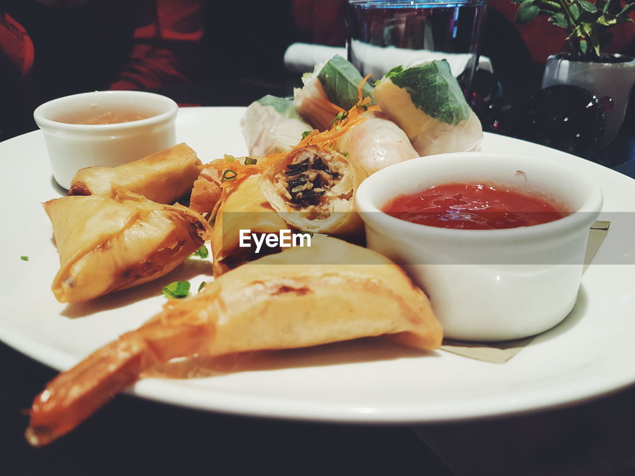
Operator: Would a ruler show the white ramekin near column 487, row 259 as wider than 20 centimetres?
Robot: no
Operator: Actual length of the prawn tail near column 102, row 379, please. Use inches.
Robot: Somewhere around 1.9 inches.
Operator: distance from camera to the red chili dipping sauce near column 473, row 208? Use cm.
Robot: Its depth is about 23.1 centimetres.
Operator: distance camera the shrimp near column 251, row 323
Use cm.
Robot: About 19.5 centimetres from the camera.
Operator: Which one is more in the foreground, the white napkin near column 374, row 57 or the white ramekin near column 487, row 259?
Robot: The white ramekin sits closer.
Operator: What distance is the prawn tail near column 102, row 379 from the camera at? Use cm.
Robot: The camera is 17.3 centimetres from the prawn tail near column 102, row 379.
